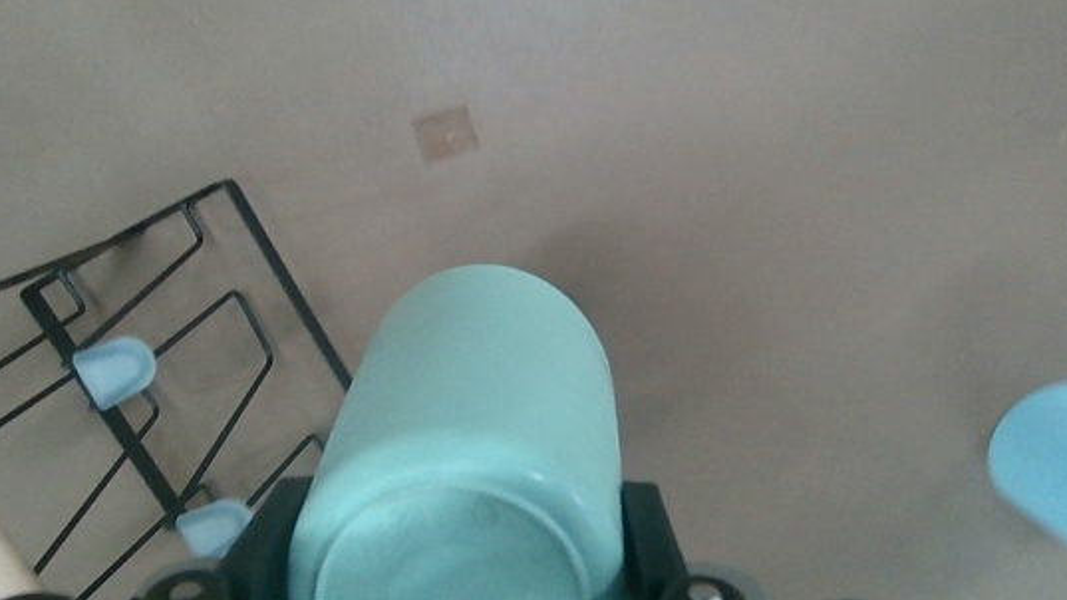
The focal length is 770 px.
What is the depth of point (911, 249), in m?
0.387
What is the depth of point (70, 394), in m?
0.421
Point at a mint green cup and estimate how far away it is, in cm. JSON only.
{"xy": [454, 551], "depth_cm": 11.8}
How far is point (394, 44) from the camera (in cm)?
37.5
